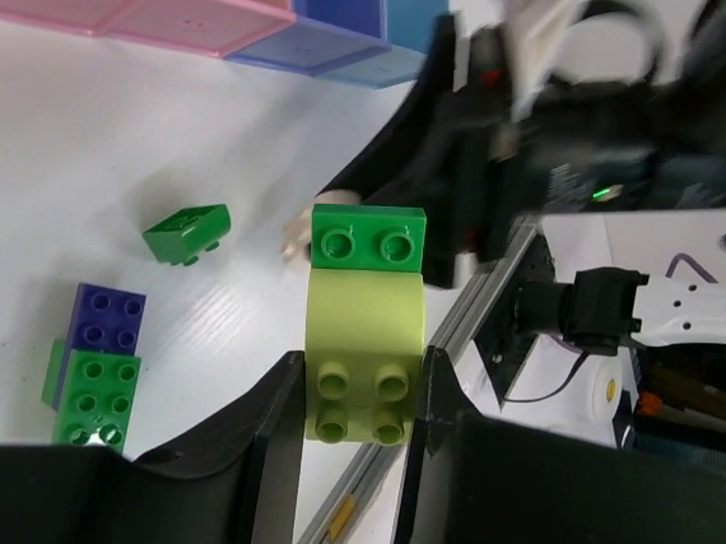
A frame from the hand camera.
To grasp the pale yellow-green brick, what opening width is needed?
about 3.1 centimeters
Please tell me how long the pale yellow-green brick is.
about 4.9 centimeters
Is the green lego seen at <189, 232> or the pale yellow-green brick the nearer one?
the pale yellow-green brick
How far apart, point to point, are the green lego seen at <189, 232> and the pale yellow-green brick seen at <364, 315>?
about 15.4 centimeters
